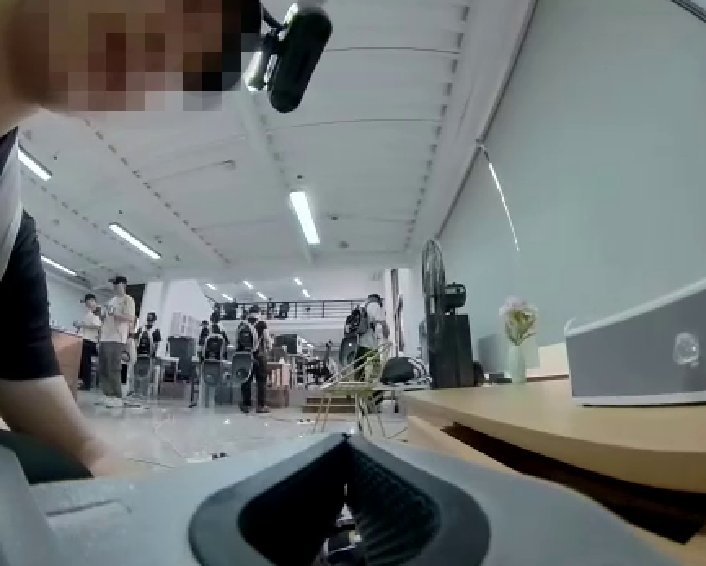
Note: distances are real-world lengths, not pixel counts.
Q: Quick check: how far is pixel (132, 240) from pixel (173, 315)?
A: 2.1 m
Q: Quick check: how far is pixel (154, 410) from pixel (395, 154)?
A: 4.1 m
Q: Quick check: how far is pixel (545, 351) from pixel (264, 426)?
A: 2.4 m
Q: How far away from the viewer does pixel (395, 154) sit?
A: 2.6 m
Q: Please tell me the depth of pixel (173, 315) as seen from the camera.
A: 4.6 m
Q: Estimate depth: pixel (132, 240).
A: 3.1 m
